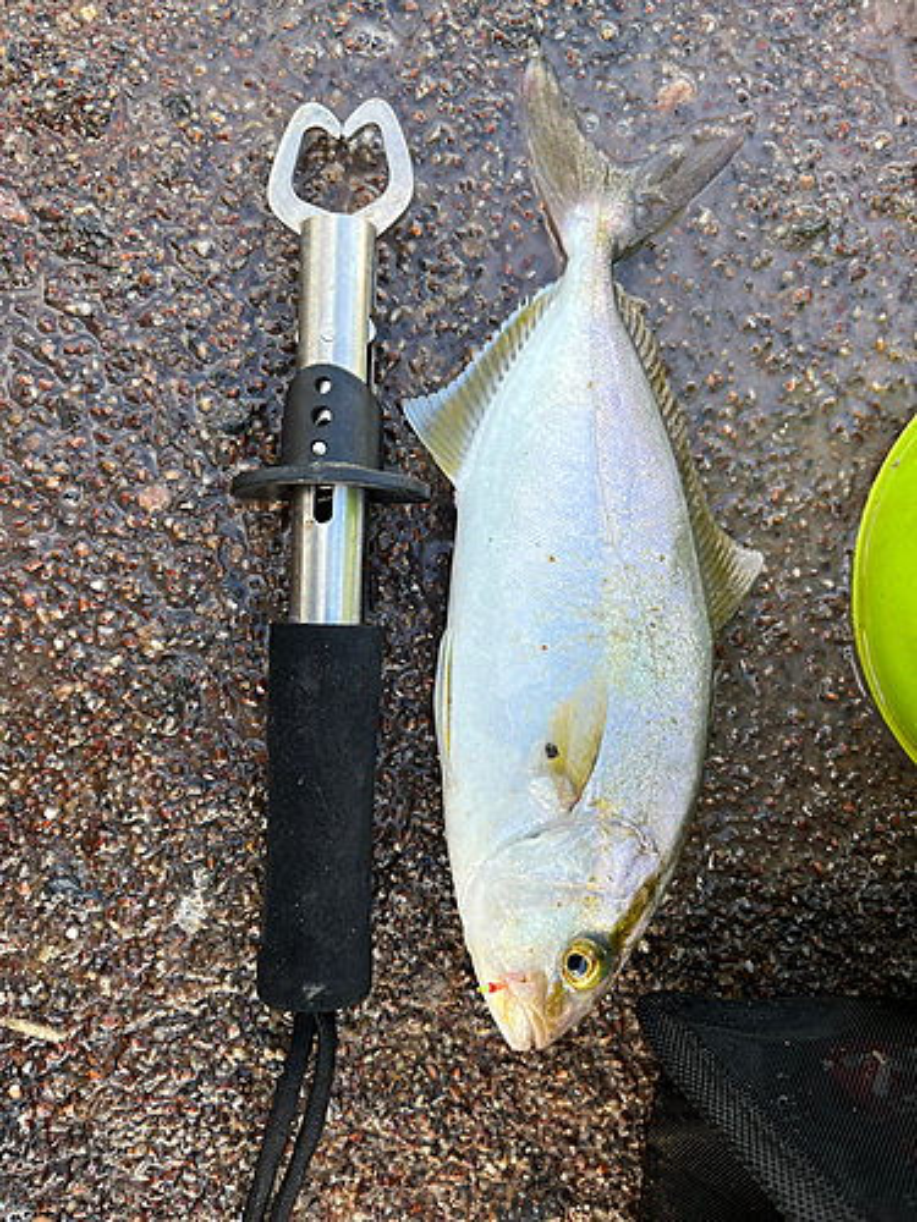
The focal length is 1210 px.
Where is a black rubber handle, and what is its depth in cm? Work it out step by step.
Position in the image: (321, 815)
Endpoints: (311, 1010), (326, 624)
Span in the image = sqrt((326 - 311)**2 + (1010 - 624)**2) = 386 px
Physical span ~ 10.0 cm
Distance from the camera = focal length * physical span / span in the image = 1210 * 10.0 / 386 = 31.3 cm
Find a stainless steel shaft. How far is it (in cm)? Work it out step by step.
Position in the image: (348, 350)
Endpoints: (324, 619), (338, 218)
Span in the image = sqrt((338 - 324)**2 + (619 - 218)**2) = 401 px
Physical span ~ 10.5 cm
Distance from the camera = focal length * physical span / span in the image = 1210 * 10.5 / 401 = 31.7 cm
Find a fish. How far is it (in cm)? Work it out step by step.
Position in the image: (573, 595)
Endpoints: (551, 67), (551, 1042)
Span in the image = 1042 - 67 = 975 px
Physical span ~ 25.8 cm
Distance from the camera = focal length * physical span / span in the image = 1210 * 25.8 / 975 = 32.0 cm
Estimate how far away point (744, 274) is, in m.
0.373
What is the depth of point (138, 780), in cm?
34.7
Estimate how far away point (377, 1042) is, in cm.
35.1
